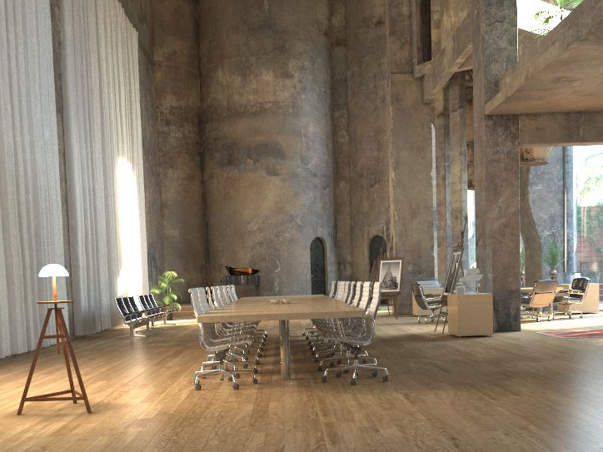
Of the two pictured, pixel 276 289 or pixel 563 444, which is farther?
pixel 276 289

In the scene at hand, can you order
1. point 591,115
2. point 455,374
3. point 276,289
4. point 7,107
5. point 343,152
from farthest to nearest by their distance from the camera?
1. point 343,152
2. point 276,289
3. point 591,115
4. point 7,107
5. point 455,374

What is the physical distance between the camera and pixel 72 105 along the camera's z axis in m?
15.3

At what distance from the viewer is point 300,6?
90.5ft

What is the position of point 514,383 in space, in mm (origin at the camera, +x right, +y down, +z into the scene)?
(2061, 1513, 6955)

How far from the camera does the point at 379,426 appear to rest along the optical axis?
5.11 metres

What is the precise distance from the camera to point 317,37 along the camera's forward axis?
28.0 meters

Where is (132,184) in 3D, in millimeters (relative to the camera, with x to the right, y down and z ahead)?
(-4740, -1143, 20940)

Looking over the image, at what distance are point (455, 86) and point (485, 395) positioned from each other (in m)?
14.5

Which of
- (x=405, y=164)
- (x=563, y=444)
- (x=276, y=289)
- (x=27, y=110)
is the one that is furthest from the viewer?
(x=276, y=289)

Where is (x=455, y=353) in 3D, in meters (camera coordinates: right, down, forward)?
(2.09, 1.72, 9.82)

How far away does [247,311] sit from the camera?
7.53m

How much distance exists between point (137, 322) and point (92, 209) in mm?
2749

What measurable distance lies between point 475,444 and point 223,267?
75.7ft

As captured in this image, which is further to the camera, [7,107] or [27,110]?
[27,110]

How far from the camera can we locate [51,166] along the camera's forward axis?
44.9 ft

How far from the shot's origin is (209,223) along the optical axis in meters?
28.0

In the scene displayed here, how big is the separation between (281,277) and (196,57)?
29.5 ft

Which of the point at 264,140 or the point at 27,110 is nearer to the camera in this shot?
the point at 27,110

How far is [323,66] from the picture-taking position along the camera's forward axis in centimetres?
2822

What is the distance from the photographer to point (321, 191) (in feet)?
90.6

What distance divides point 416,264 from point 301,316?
44.6ft

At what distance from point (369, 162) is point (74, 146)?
47.0ft
